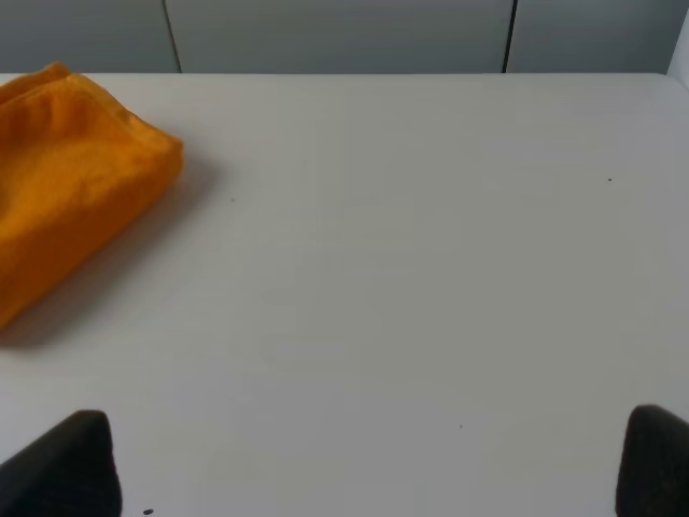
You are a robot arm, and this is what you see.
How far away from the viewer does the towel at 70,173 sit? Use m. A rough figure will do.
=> ~0.50 m
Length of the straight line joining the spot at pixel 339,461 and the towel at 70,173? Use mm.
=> ~299 mm
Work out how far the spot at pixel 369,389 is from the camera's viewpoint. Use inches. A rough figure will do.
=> ~17 in
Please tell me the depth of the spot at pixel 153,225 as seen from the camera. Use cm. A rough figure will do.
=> ~51 cm
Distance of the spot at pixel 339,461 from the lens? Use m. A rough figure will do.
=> ~0.39 m
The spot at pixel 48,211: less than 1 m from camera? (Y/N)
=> Y
